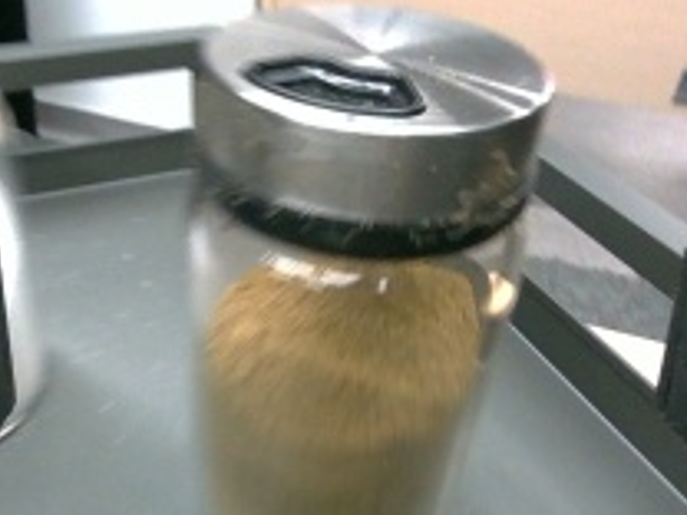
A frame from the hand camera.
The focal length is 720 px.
Which is at a greater distance from the camera, the surface at [71, 166] or the surface at [576, 51]?
the surface at [576, 51]

i need the depth for the surface at [665, 28]
1.28 m

What distance separates the surface at [54, 8] from the camera?
1.76 m

Estimate how far from the lens the surface at [546, 8] is.
1.32 m

